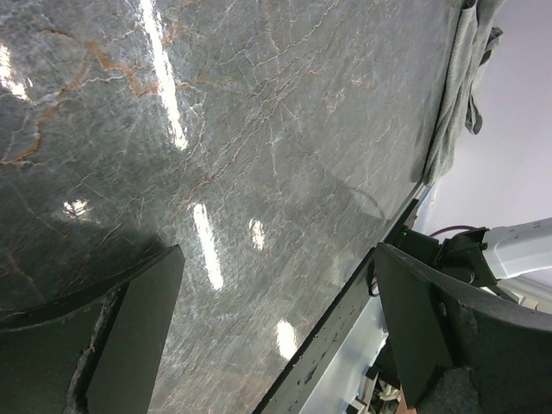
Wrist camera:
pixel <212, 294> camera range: 0.190 m
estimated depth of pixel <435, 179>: 0.604 m
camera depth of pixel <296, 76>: 0.186 m
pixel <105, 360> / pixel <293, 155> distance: 0.155 m
